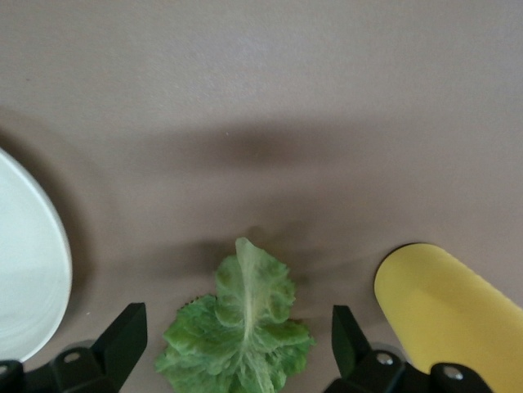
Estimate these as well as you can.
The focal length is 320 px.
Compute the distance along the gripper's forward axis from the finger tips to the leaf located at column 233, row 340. That'd be 0.073m.
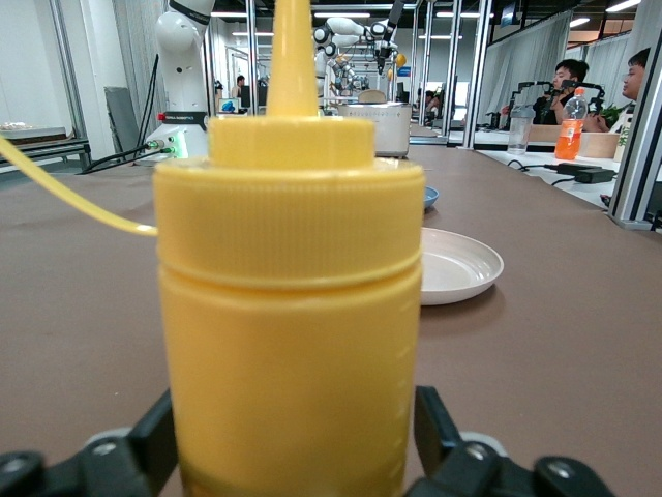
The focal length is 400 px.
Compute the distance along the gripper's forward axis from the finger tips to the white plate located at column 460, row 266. That'd be 0.288m.
